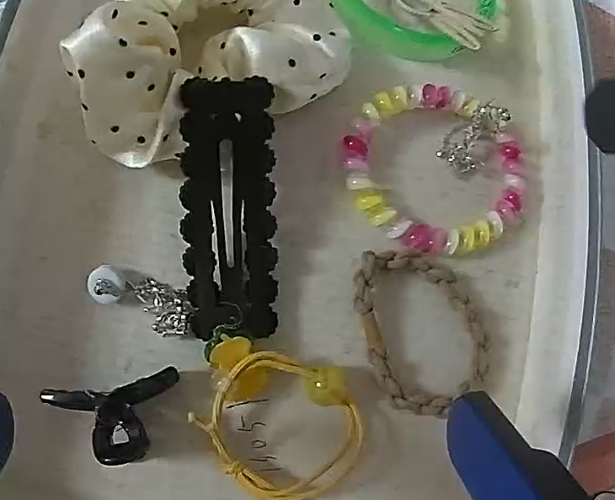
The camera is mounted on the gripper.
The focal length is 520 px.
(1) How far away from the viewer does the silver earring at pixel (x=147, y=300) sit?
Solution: 16.2 centimetres
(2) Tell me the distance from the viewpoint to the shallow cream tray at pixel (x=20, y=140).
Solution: 16.3 centimetres
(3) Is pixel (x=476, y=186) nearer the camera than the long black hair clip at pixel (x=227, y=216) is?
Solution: No
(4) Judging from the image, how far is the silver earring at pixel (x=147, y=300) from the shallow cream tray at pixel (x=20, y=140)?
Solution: 7.5 centimetres
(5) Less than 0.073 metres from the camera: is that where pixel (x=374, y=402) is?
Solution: No
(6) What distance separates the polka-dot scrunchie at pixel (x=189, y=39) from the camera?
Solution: 15.7 centimetres
